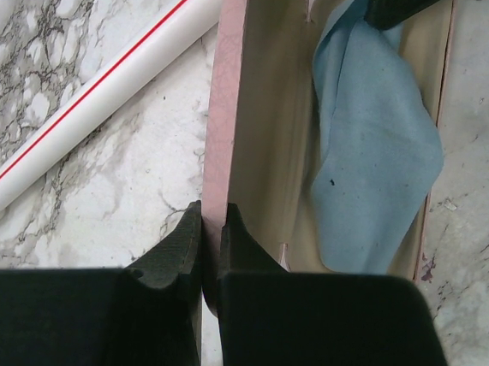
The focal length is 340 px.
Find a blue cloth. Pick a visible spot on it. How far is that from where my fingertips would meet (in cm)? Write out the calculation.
Where the fingertips would meet: pixel (216, 211), depth ≈ 14.9 cm
Blue cloth: pixel (381, 156), depth ≈ 14.4 cm
Ahead = object depth - fingertip depth = 14.4 - 14.9 = -0.5 cm
Right of the fingertips ≈ 7.1 cm
Down from the fingertips ≈ -2.4 cm
Straight-line distance = sqrt(ahead^2 + right^2 + down^2) = sqrt((-0.5)^2 + 7.1^2 + (-2.4)^2) = 7.5 cm
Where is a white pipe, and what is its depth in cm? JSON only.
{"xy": [186, 19], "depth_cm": 17.9}
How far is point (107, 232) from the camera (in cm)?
25.1
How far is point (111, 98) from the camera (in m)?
0.21
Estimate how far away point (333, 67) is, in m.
0.14
